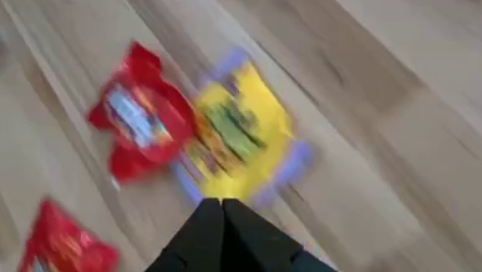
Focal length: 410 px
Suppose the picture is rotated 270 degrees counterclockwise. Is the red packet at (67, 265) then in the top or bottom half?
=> top
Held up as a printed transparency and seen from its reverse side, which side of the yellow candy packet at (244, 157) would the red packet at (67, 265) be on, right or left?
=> right
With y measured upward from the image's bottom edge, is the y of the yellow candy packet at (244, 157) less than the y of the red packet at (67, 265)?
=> no
